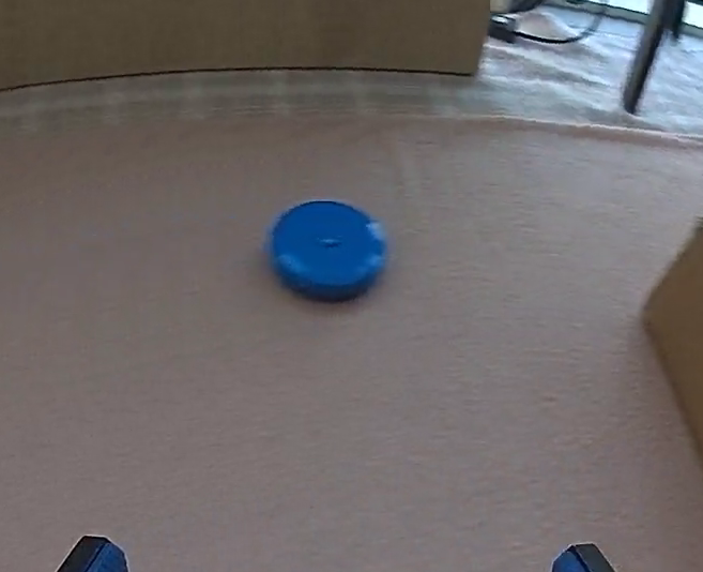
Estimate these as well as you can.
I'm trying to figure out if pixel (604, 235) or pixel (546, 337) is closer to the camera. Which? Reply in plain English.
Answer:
That's pixel (546, 337).
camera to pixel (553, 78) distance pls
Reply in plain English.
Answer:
Approximately 42.3 cm.
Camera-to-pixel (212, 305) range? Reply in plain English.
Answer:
The depth is 26.4 cm.
